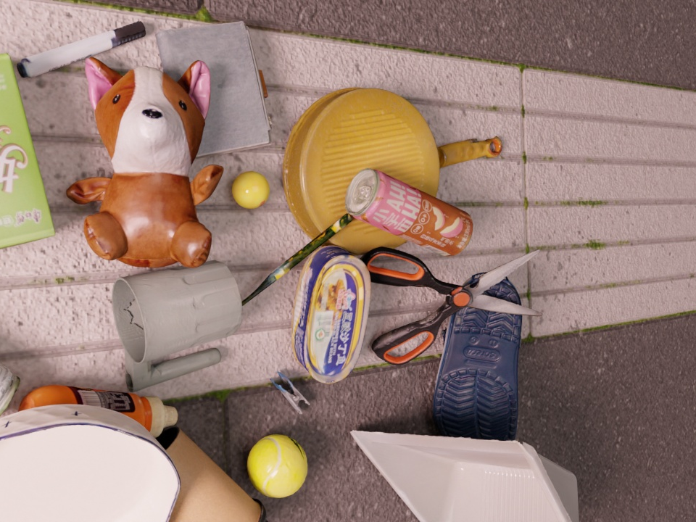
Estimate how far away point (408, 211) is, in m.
0.72
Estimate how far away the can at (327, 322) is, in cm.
73.9
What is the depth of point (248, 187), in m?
0.69
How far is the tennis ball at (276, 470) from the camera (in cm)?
71.7
